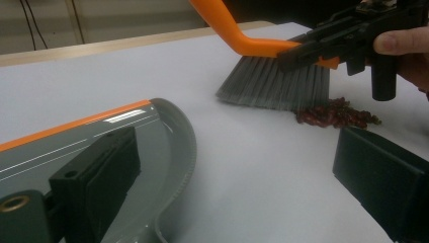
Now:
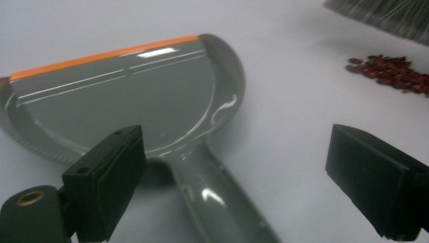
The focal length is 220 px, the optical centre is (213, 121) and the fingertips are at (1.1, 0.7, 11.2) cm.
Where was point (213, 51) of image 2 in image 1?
[165, 111]
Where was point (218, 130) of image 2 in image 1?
[170, 205]
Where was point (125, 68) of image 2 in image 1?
[90, 137]
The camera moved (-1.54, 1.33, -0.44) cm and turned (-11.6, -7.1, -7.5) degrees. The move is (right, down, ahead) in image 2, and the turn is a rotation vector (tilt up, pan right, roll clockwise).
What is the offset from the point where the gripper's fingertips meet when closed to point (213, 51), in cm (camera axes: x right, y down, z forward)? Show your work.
Same point in image 1: (165, 111)
Lens distortion: small
With the camera's turn undone = (165, 111) rotated by (11.6, 7.1, 7.5) degrees = (197, 61)
Shift in x = 197 - 213 = -16 px
Pixels from centre = 197 - 213 = -16 px
Depth = (focal length · move right - pixels from centre · move ahead) / shift = (220 · (-1.54) - (-16) · (-0.44)) / (-16) = (-338.8 - 7.04) / (-16) = -345.84 / (-16) = 21.6 cm
Right of the camera = (x - centre x) · depth / focal length = (213 - 213) · 21.6 / 220 = 0.0 cm
Down from the camera = (y - centre y) · depth / focal length = (51 - 121) · 21.6 / 220 = -6.9 cm
Offset = (right, down, depth) - fingertips = (0.0, -6.9, 21.6) - (1.1, 0.7, 11.2) = (-1.1, -7.6, 10.4) cm
Is that point where the fingertips would close? no
